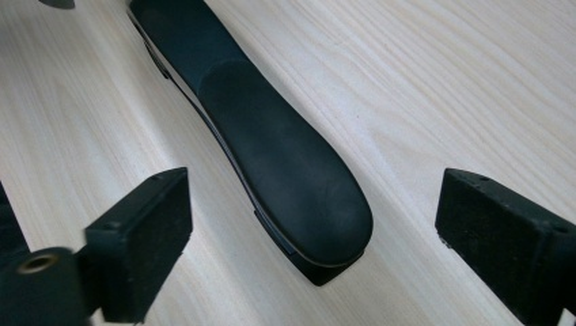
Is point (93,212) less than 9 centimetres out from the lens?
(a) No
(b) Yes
(a) No
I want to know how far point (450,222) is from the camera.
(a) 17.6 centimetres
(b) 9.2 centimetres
(b) 9.2 centimetres
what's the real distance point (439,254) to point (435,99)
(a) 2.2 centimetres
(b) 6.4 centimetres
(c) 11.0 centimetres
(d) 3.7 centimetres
(c) 11.0 centimetres
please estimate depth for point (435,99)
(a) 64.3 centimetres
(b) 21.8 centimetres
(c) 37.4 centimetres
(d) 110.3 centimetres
(b) 21.8 centimetres
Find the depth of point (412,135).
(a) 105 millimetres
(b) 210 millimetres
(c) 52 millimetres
(b) 210 millimetres
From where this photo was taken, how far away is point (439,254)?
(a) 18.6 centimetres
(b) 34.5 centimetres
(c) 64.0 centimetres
(a) 18.6 centimetres
